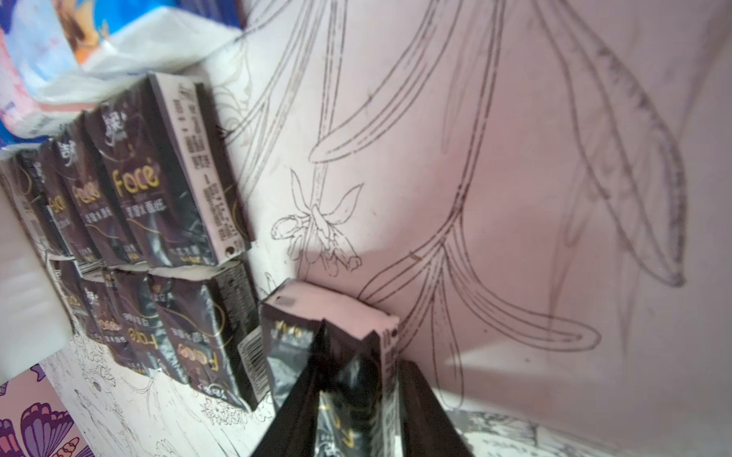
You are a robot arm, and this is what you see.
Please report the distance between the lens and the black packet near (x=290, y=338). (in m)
~0.091 m
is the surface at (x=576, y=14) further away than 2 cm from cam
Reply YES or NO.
YES
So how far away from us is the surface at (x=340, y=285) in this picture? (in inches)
~4.0 in
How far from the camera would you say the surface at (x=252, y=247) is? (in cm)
~11.8 cm
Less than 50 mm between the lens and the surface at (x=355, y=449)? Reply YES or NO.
NO
